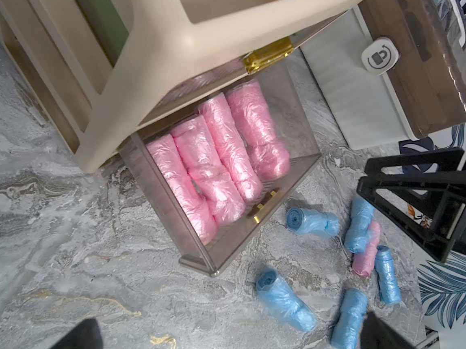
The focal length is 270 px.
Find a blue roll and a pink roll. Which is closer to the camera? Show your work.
Blue roll: at (278, 297), depth ≈ 38.2 cm
Pink roll: at (162, 148), depth ≈ 23.8 cm
Compare the depths: 23.8 < 38.2
Answer: pink roll
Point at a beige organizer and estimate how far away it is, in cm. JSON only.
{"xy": [140, 3], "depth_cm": 9.4}
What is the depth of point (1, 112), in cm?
26.5
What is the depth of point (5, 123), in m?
0.27
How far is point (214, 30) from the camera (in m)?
0.10
